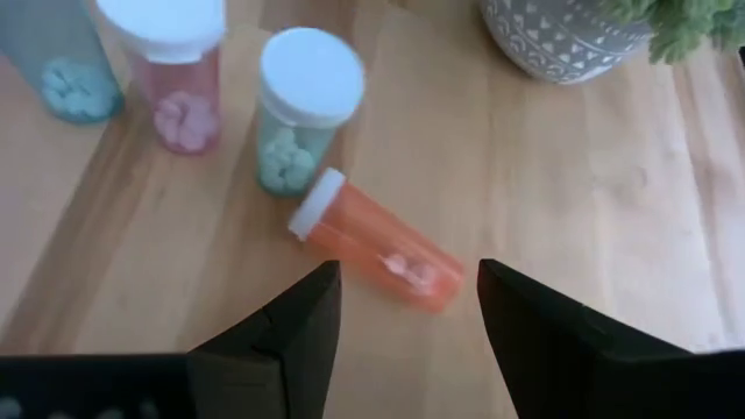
the toppled orange bottle at (378,243) along-axis offset from the fingertips: 3.1 cm.
lateral correction for the upright teal bottle at (296,111): Left.
the plant pot at (559,34) left-right offset from the gripper axis: Right: 7.3 cm.
lateral move to align with the toppled orange bottle at (378,243): Left: 1.1 cm.
TCP to the plant pot at (559,34) along tool axis: 9.8 cm.
